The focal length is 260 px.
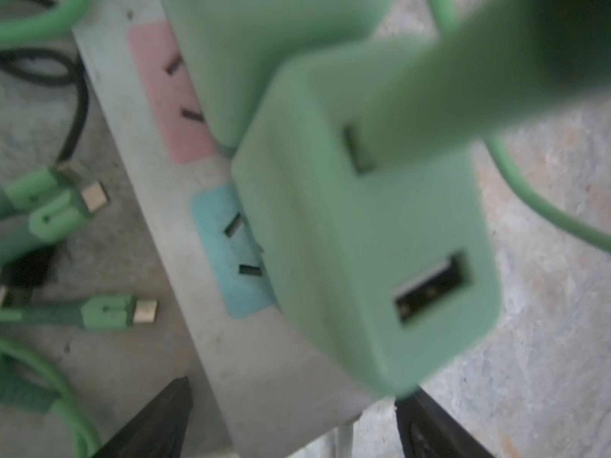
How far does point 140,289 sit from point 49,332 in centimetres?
3.1

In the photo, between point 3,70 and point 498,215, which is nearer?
point 3,70

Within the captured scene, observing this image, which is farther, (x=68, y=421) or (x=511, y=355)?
(x=511, y=355)

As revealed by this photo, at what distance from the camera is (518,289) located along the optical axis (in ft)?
0.471

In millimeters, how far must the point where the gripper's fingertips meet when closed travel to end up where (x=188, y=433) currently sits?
43

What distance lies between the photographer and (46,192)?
7.1cm

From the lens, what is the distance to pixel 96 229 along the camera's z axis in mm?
87

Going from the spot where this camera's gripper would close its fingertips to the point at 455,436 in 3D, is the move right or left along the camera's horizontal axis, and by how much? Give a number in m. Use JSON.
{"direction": "right", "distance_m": 0.043}

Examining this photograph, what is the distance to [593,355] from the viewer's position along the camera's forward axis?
159 millimetres

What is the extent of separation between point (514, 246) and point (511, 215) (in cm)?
1.6

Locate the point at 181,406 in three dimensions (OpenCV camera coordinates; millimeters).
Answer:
(-40, 53, 77)

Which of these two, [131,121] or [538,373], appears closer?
[131,121]

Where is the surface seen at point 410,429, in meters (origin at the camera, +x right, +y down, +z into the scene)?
(0.031, 0.055, 0.074)

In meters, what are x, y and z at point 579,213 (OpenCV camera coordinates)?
(0.158, -0.008, 0.159)

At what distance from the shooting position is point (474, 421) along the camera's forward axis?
0.133m

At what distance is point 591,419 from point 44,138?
0.993 feet

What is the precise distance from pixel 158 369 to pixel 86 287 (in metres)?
0.038

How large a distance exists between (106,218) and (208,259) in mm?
45

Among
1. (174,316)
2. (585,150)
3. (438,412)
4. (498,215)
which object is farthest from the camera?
(585,150)

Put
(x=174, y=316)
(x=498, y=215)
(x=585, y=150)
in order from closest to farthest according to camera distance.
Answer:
(x=174, y=316), (x=498, y=215), (x=585, y=150)

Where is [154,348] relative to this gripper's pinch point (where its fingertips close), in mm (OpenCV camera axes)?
(-51, -14, 0)

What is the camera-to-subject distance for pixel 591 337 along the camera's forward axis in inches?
6.27

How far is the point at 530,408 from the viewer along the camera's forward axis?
0.473ft

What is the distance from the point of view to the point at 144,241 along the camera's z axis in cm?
9.2

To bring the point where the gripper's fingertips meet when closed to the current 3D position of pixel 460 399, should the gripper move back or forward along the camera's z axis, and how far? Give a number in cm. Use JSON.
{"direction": "forward", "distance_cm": 4.0}

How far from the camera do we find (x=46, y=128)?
0.276 ft

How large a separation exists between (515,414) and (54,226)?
22.0cm
